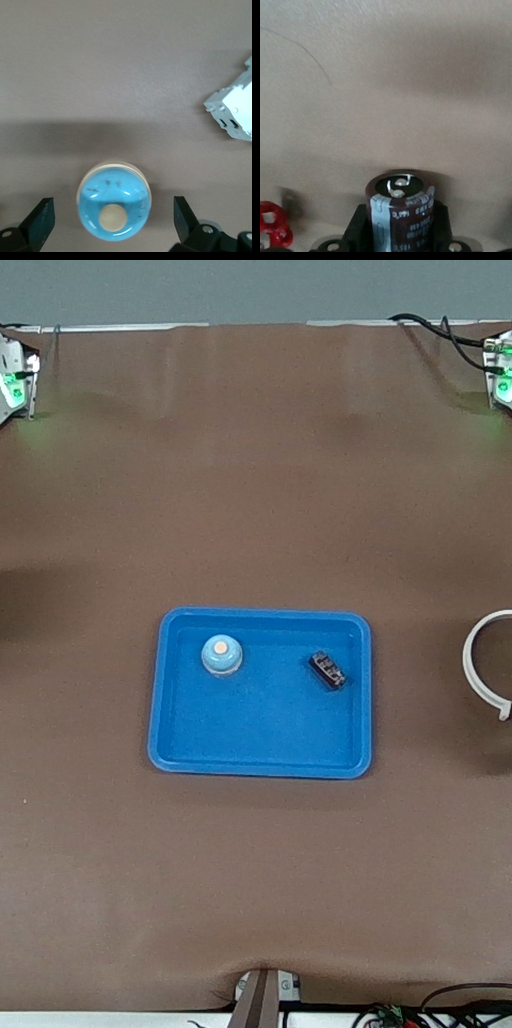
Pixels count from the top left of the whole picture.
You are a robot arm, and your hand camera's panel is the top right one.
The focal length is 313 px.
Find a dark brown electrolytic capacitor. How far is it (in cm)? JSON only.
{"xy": [402, 229], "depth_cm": 12.9}
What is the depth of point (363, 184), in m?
0.16
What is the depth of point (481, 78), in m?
0.14
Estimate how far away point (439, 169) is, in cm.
15.1
